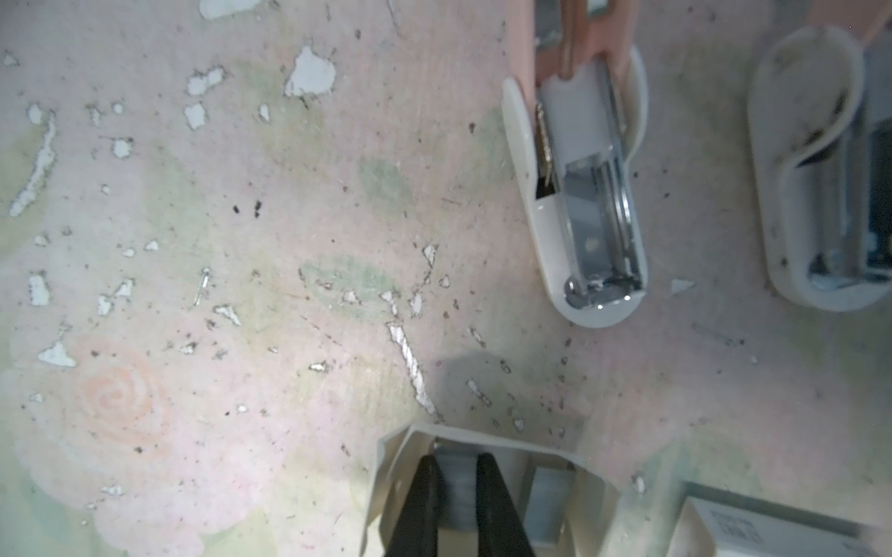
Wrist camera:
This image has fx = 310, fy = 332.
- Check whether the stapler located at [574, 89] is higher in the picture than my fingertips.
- Yes
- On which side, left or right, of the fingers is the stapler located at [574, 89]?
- Right
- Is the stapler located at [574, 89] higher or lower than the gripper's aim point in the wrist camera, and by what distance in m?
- Up: 0.094 meters
